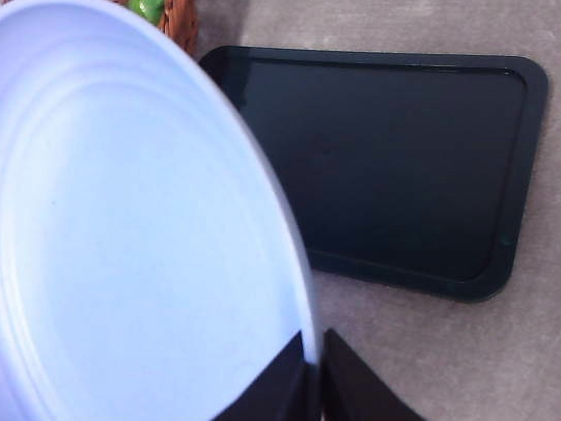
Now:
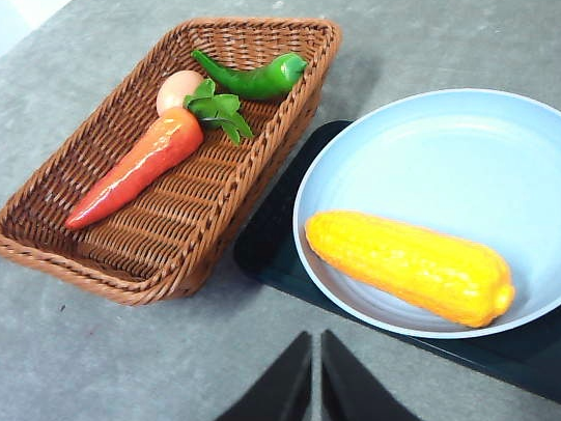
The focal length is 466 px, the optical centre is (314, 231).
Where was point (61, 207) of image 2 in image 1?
out of view
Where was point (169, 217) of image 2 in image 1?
hidden
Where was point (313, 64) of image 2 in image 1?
out of view
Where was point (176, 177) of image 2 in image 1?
hidden
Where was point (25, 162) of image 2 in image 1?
out of view
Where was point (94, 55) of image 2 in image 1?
out of view
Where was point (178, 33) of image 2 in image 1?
out of view
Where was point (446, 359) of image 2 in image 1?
[349, 276]
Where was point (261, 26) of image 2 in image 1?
out of view
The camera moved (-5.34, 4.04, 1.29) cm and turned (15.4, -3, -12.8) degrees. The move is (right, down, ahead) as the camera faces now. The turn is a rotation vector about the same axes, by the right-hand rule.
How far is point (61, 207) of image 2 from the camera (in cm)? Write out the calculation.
Match in image 1: out of view, so can't triangulate
Estimated depth ≈ 38.4 cm
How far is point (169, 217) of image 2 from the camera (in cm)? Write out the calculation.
Match in image 1: hidden, so can't triangulate
Estimated depth ≈ 38.2 cm
